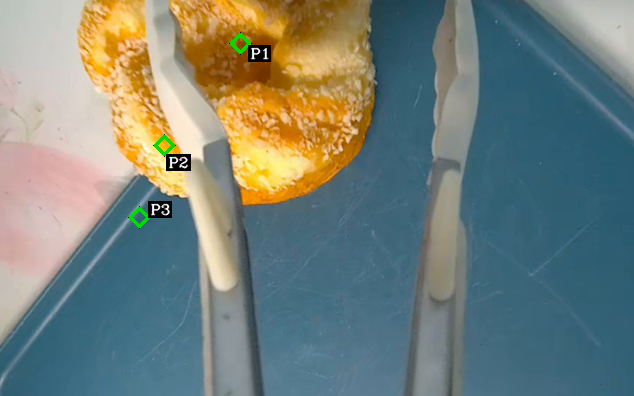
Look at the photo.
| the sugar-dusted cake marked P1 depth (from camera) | 20.1 centimetres |
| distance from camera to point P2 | 19.7 centimetres |
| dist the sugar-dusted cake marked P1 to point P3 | 14.2 centimetres |
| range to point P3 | 30.1 centimetres |
